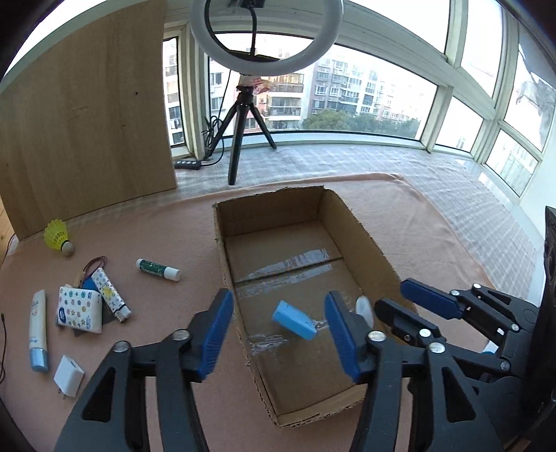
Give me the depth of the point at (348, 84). roughly 49.4 centimetres
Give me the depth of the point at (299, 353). roughly 20.6 centimetres
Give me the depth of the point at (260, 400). roughly 16.9 centimetres
